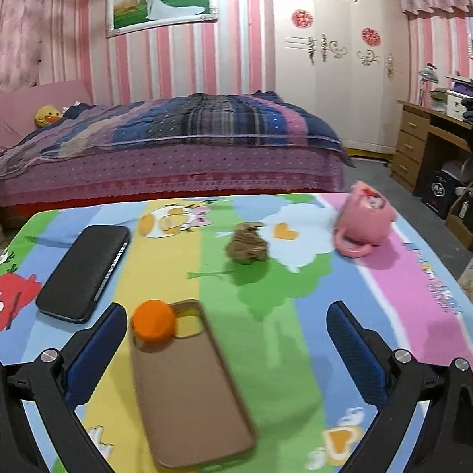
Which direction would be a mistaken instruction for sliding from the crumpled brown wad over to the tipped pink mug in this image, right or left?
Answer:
left
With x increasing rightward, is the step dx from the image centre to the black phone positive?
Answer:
no
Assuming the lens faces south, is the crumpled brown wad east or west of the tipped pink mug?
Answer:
east
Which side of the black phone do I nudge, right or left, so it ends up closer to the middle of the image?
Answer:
left
